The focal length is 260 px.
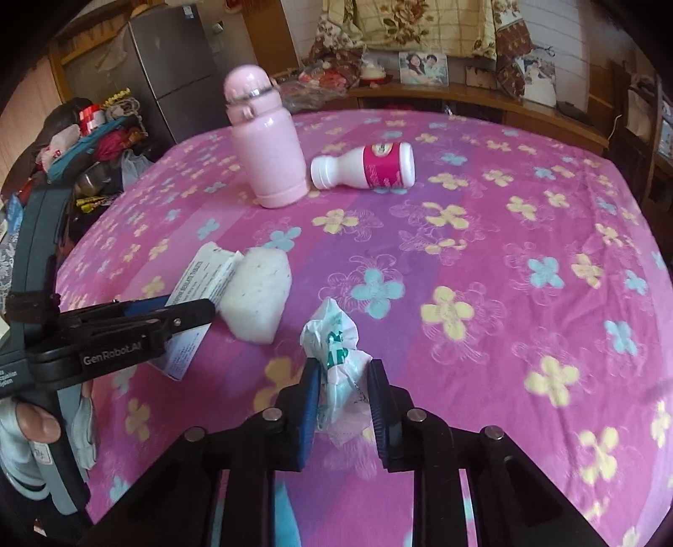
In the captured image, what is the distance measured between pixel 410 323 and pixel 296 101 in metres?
1.400

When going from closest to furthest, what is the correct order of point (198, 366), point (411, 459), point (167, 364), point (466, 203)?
point (411, 459), point (167, 364), point (198, 366), point (466, 203)

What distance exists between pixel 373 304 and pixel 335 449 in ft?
0.323

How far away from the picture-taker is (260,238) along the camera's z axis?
250mm

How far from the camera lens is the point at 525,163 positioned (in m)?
0.270

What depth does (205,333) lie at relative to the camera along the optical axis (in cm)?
17.3

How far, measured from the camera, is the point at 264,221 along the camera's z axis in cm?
27.0

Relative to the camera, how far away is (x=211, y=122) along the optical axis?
130.7cm

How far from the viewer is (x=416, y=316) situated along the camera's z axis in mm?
165

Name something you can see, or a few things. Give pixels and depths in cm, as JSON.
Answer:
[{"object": "crumpled wrapper", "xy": [337, 349], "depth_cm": 12.0}, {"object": "small bottle", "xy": [366, 166], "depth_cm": 23.3}]

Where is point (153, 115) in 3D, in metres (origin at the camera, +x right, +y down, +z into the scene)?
(-1.082, -1.048, 0.915)

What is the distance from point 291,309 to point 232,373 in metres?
0.064

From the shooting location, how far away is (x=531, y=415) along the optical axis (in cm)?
10.9

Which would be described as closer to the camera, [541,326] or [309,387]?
[309,387]

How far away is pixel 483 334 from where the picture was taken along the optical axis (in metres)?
0.148

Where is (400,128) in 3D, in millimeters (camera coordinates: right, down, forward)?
(110, -310, 393)

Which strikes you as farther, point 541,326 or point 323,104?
point 323,104

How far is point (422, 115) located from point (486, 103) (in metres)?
0.727
